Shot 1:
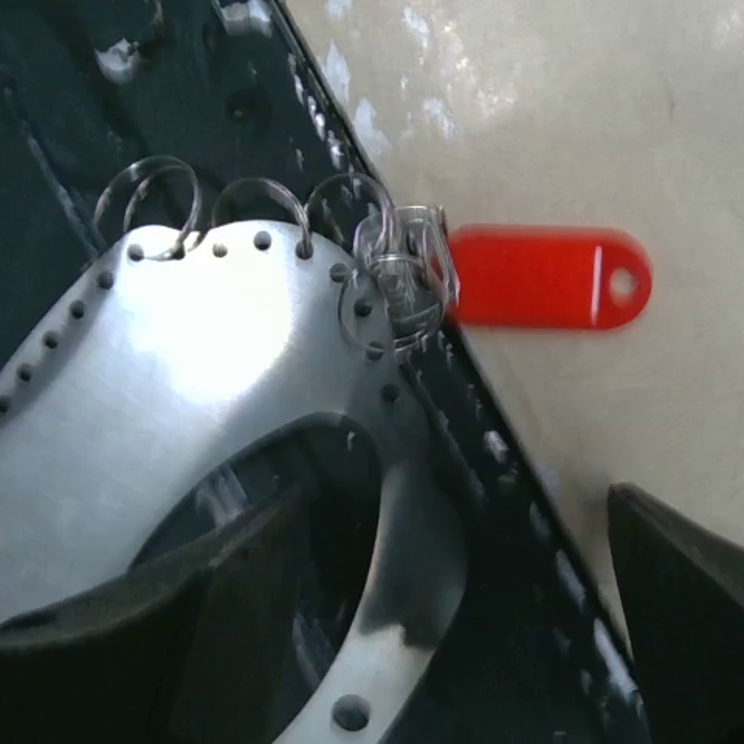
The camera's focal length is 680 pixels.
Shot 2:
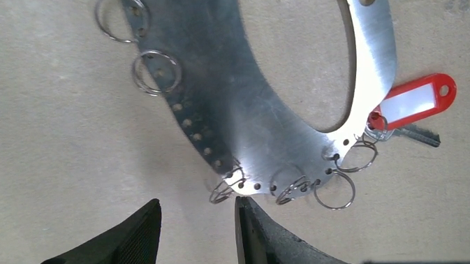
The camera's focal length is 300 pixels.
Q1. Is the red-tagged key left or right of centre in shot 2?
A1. right

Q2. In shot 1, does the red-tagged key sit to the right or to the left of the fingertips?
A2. right

